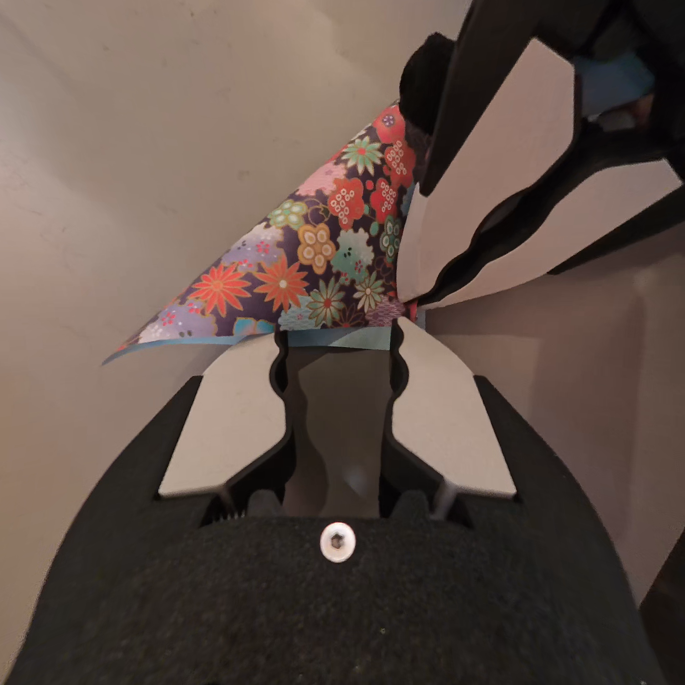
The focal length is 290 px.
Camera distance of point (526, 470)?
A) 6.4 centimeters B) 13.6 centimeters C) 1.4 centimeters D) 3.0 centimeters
A

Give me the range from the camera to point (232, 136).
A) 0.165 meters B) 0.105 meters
A

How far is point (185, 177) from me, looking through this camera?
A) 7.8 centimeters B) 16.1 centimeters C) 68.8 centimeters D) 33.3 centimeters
B

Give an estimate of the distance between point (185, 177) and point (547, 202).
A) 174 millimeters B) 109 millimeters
A

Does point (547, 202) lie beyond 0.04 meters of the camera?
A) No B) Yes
B

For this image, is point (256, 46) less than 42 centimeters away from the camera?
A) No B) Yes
B

